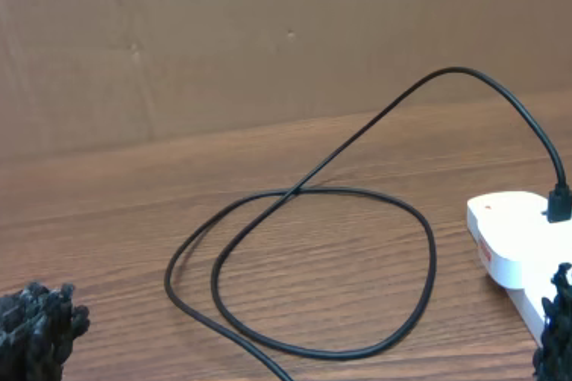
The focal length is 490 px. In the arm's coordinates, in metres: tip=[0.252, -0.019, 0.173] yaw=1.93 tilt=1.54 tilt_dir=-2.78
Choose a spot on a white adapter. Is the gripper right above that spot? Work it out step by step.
White adapter: pixel (525, 245)
Going straight down, the gripper lands: below the picture
Gap right in the picture: about 0.113 m
Gap up in the picture: about 0.168 m
Picture right, in the arm's axes = (cos(yaw), sin(yaw)) = (cos(1.93), sin(1.93)) = (-0.352, 0.936)
Picture up, in the arm's axes = (-sin(yaw), cos(yaw)) = (-0.936, -0.352)
Move = gap right * picture right + gap up * picture up = 0.113 * (-0.352, 0.936) + 0.168 * (-0.936, -0.352) = (-0.197, 0.047) m
Target = tip + move = (0.252, -0.019) + (-0.197, 0.047) = (0.055, 0.028) m
Length of the move = sqrt((-0.197)^2 + 0.047^2) = 0.203 m
Lined up (within 0.02 m)? 0.203 >= 0.02, so no
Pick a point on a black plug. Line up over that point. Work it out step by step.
Black plug: pixel (560, 196)
Going straight down, the gripper lands: below the picture
Gap right in the picture: about 0.137 m
Gap up in the picture: about 0.181 m
Picture right, in the arm's axes = (cos(yaw), sin(yaw)) = (cos(1.93), sin(1.93)) = (-0.352, 0.936)
Picture up, in the arm's axes = (-sin(yaw), cos(yaw)) = (-0.936, -0.352)
Move = gap right * picture right + gap up * picture up = 0.137 * (-0.352, 0.936) + 0.181 * (-0.936, -0.352) = (-0.218, 0.065) m
Target = tip + move = (0.252, -0.019) + (-0.218, 0.065) = (0.034, 0.046) m
Length of the move = sqrt((-0.218)^2 + 0.065^2) = 0.227 m
Lined up before the move (within 0.02 m)? 0.227 >= 0.02, so no
